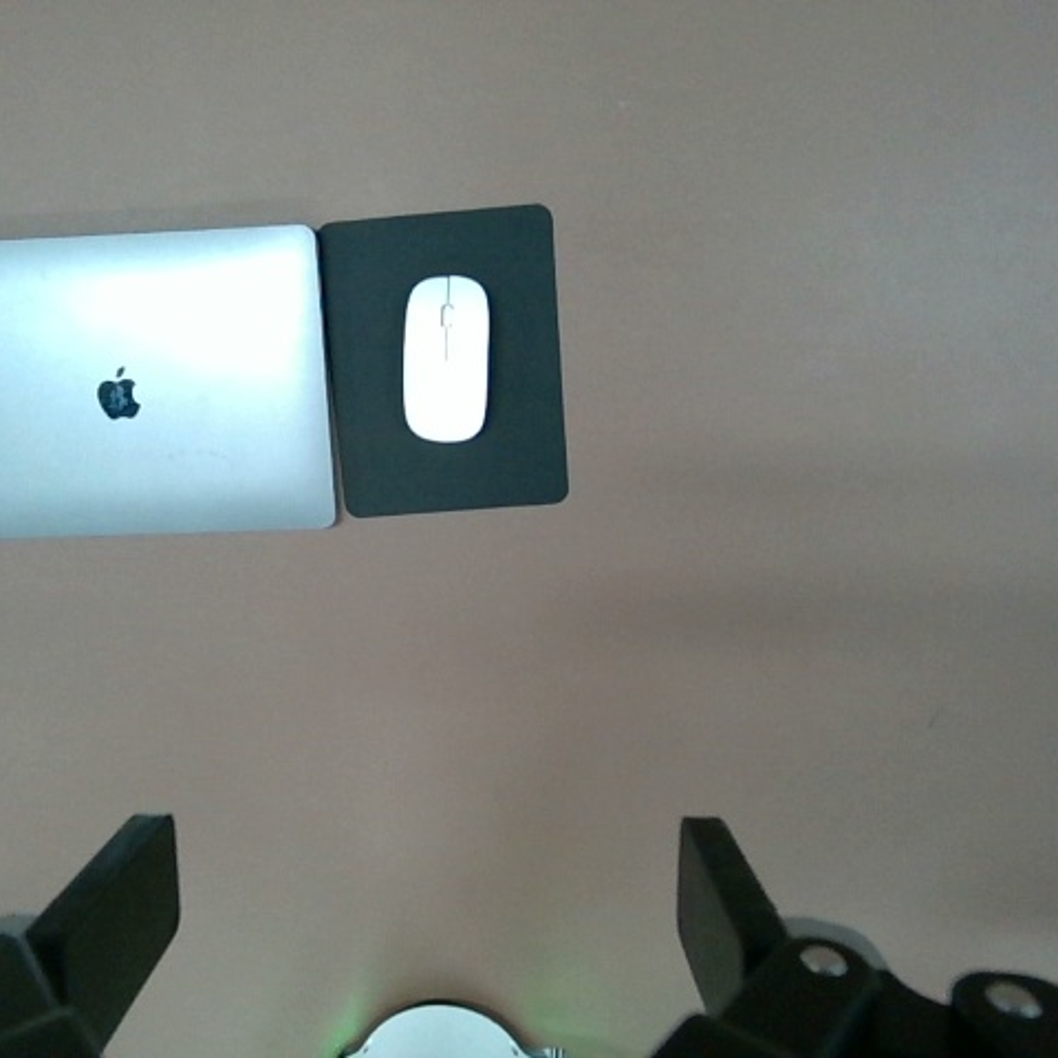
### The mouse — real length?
4 inches

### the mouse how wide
2 inches

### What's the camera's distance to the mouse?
23 inches

